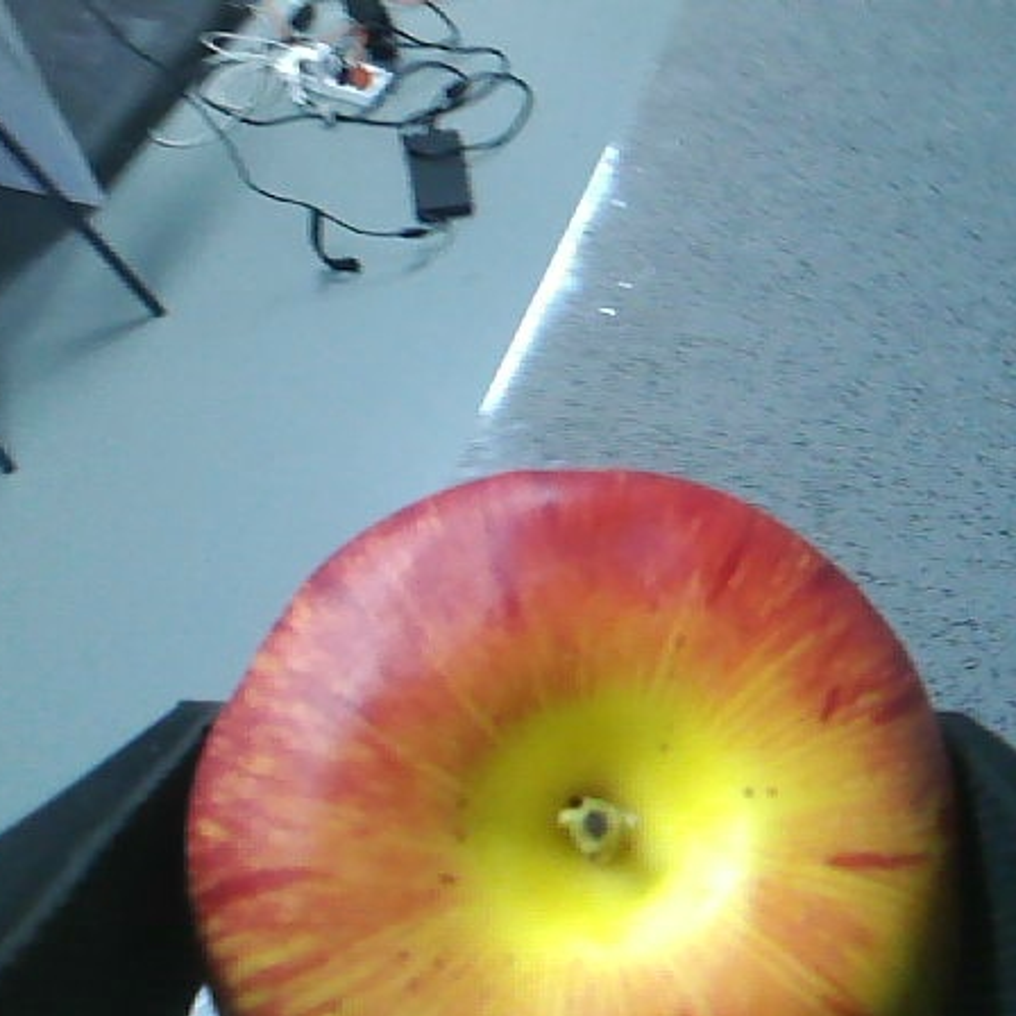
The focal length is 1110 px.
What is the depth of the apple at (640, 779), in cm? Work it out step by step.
Physical size ≈ 6.6 cm
Edges: (198, 779), (949, 779)
Apparent size = 949 - 198 = 751 px
Depth = focal length * physical size / apparent size = 1110 * 6.6 / 751 = 9.8 cm
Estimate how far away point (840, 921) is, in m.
0.078
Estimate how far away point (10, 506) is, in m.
1.636
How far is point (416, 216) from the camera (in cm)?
194.5
